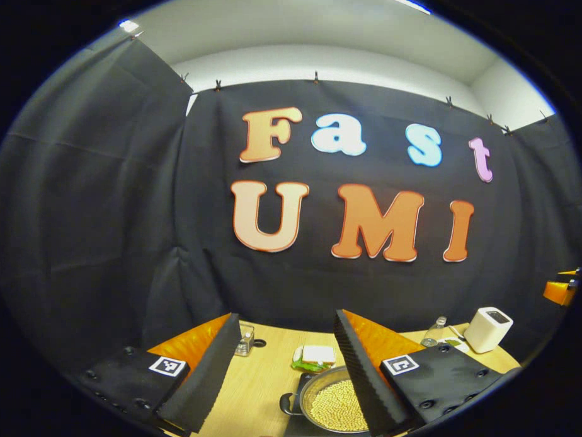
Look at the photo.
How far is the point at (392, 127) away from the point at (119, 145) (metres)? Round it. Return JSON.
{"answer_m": 1.17}
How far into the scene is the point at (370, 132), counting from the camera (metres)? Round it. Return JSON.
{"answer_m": 0.70}
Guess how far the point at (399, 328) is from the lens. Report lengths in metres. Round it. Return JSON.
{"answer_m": 0.67}
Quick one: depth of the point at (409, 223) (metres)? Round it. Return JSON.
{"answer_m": 0.69}
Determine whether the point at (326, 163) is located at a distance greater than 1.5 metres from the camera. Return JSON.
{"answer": false}
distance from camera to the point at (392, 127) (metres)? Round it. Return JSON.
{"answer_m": 0.69}
